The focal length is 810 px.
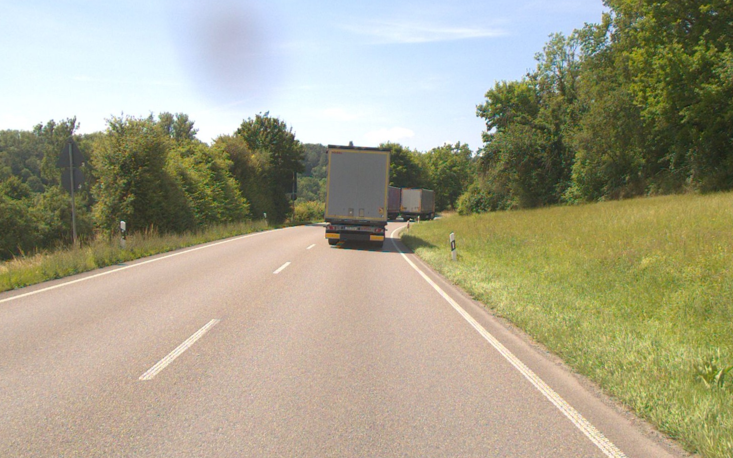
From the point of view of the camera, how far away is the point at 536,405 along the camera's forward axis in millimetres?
6575

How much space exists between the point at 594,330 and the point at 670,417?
3.34 m

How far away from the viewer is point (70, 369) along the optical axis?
7.82 meters

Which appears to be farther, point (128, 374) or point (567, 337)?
point (567, 337)

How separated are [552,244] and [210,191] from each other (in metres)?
22.9

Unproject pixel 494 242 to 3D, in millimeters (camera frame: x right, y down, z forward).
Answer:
(4983, 497, 31421)

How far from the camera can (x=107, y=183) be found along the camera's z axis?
33.2 metres

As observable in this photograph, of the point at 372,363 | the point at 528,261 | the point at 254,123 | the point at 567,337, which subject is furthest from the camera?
the point at 254,123

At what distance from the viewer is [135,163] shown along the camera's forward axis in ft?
110

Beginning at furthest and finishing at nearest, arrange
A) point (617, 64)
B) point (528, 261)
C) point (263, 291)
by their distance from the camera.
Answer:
1. point (617, 64)
2. point (528, 261)
3. point (263, 291)

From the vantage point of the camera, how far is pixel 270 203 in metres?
63.7

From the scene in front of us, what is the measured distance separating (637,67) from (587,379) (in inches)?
1588

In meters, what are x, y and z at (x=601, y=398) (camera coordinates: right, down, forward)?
(1.98, 1.35, 6.81)

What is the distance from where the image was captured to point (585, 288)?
1506 cm

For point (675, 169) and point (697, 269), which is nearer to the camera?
point (697, 269)

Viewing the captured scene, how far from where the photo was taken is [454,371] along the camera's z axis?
26.1 feet

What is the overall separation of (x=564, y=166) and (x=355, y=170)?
135 feet

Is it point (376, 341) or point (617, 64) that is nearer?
point (376, 341)

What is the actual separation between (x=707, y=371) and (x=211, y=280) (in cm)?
1200

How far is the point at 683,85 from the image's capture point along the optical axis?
42.0 meters

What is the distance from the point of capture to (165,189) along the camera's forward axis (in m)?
35.7

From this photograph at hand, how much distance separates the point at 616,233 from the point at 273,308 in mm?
13965

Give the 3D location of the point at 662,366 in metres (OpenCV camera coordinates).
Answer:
(2.65, 1.17, 7.23)
